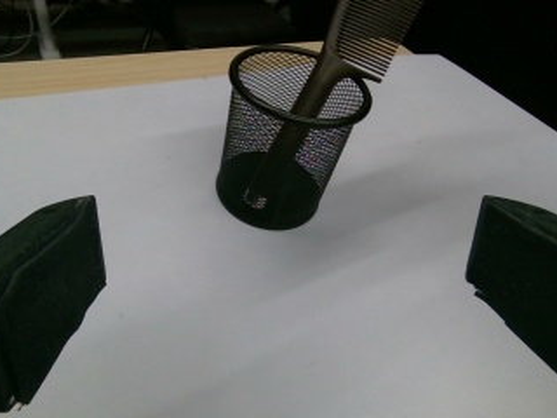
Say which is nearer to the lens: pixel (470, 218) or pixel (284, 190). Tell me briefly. Pixel (284, 190), it seems.
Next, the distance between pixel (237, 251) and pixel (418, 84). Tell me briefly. Around 38 cm.
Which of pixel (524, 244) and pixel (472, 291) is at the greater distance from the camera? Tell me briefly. Farther: pixel (472, 291)
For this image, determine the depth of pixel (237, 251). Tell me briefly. Approximately 26 cm.
